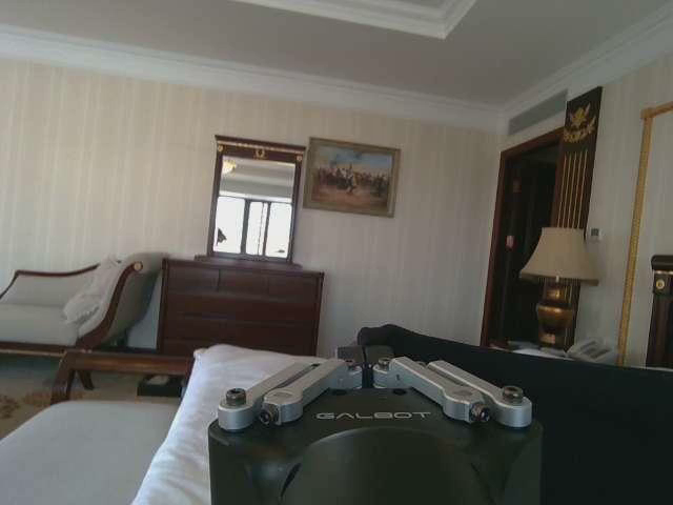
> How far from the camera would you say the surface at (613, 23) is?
2.34 m.
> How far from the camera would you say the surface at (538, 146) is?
3.16 m.
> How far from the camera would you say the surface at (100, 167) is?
3.26 m.
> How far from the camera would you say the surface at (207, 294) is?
2.95 m.
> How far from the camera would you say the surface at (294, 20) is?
2.62 m.
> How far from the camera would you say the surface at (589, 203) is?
2.60 m.
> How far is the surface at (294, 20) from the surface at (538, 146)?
2.01 m.
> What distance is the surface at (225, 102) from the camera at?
3.39 m.
